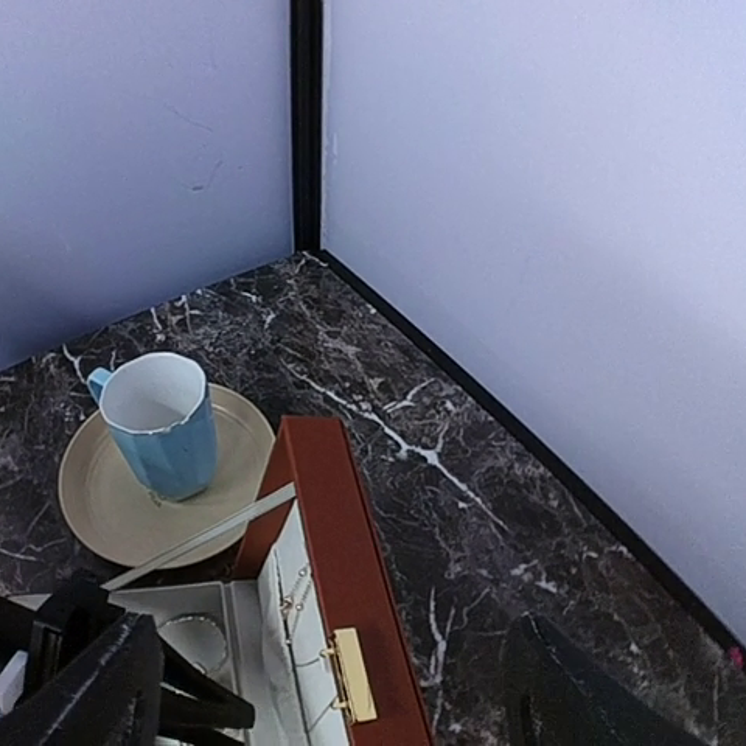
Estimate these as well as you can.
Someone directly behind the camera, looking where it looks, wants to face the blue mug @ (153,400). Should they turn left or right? left
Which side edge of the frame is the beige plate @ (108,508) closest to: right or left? left
